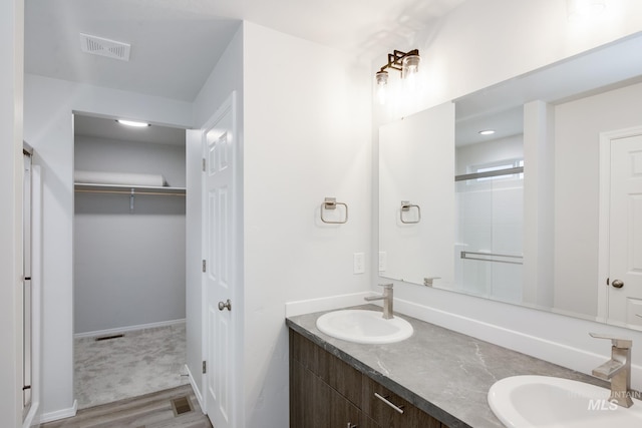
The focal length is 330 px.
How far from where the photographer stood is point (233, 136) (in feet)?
5.97

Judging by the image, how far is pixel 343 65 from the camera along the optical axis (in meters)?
2.00

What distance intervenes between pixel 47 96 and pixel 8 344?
82.3 inches

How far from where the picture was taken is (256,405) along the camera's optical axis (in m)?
1.69

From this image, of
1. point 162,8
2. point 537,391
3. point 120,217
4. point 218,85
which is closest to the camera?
point 537,391

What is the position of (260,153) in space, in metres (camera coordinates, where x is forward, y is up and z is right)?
(1.71, 0.31, -0.32)

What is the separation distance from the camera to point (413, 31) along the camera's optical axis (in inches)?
69.7

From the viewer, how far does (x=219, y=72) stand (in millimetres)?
2088

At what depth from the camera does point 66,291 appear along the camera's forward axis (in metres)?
2.44

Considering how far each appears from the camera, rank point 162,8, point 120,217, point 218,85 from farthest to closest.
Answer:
point 120,217 > point 218,85 > point 162,8

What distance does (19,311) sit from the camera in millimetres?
1082

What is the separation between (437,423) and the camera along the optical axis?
0.95 m

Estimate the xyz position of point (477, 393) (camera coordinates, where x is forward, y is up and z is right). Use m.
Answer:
(0.99, -0.54, 0.48)

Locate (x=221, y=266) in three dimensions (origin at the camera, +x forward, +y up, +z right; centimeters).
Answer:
(210, -33, -64)

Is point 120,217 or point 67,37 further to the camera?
point 120,217

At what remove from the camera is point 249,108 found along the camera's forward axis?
1680 mm

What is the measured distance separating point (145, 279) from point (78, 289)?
0.73 meters

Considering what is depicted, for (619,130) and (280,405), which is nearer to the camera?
(619,130)

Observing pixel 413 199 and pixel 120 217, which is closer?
pixel 413 199

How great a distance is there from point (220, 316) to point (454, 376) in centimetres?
150

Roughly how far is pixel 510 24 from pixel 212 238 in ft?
6.81

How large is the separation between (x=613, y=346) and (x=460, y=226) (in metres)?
0.71

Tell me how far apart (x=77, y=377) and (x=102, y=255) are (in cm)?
163
